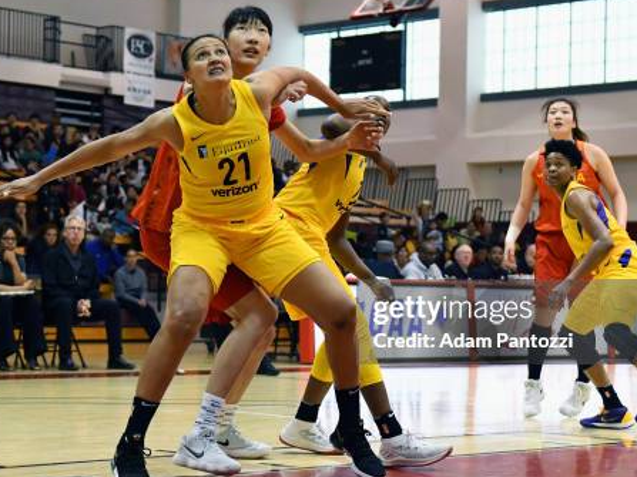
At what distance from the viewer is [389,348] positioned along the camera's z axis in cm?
1407

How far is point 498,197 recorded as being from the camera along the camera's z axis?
91.0 ft

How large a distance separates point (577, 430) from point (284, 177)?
55.1ft

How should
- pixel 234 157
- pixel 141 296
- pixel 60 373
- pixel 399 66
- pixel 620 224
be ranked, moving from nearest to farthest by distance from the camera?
pixel 234 157
pixel 620 224
pixel 60 373
pixel 141 296
pixel 399 66

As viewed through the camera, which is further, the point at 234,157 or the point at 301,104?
the point at 301,104

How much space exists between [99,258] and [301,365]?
9.45 feet

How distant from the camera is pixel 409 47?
2921 cm

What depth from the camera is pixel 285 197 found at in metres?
6.22

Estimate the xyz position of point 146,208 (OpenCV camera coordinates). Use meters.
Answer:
(-0.75, -0.13, 5.65)

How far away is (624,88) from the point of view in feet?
85.2

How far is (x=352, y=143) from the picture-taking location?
18.4 feet

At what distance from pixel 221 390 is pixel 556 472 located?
4.85 ft

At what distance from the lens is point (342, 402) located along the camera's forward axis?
5.43 metres

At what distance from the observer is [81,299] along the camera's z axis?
44.2 ft

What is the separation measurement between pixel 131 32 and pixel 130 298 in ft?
42.8

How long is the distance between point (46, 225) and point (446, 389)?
5.10 meters

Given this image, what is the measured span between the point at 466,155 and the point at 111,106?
7.59 m

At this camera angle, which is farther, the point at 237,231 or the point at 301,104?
the point at 301,104

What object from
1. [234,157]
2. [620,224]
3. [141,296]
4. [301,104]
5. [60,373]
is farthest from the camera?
[301,104]

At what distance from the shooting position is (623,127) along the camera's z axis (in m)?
25.9

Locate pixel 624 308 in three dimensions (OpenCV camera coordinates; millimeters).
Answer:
(1808, 412, 7749)

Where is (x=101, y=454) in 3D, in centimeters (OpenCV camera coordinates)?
(-101, 101, 606)

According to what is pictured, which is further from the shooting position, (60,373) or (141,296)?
(141,296)
